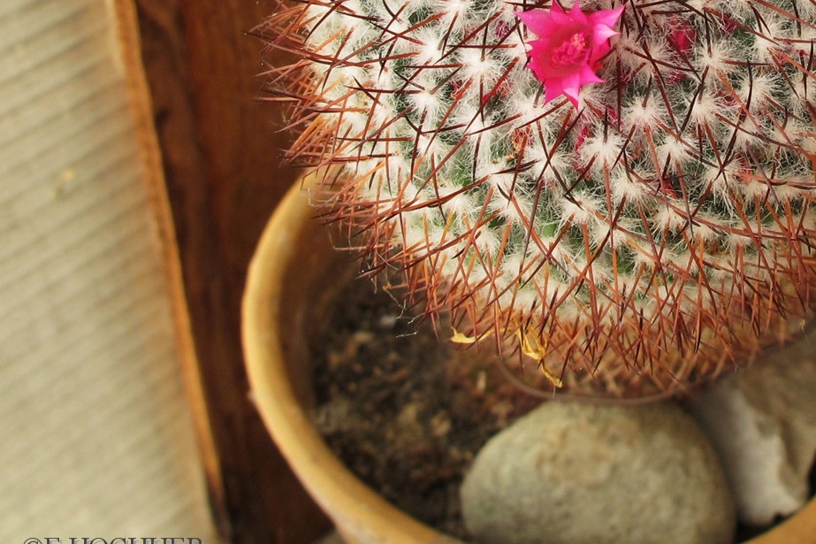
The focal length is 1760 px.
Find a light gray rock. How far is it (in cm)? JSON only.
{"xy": [598, 489], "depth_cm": 31.7}
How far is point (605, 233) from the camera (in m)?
0.25
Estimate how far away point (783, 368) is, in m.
0.34
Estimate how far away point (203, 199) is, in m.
0.38
